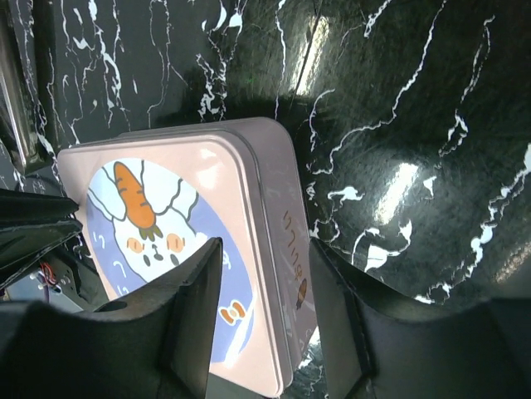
The pink tin at 158,191: still ahead of the fingertips after they advance 100 mm in the direction they face? Reply YES or NO. -> NO.
What side-to-side motion aligns the claw with the pink tin at 158,191, in millimetres? -> 67 mm to the left.
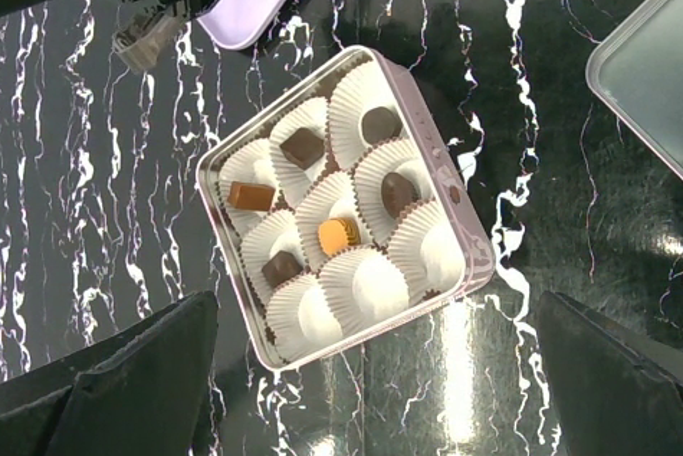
The chocolate at 304,147: still ahead of the fingertips after they advance 200 mm in the direction they face? Reply YES or NO. -> YES.
What side-to-side motion aligns the claw with the chocolate at 304,147, in millimetres? -> 57 mm to the left.
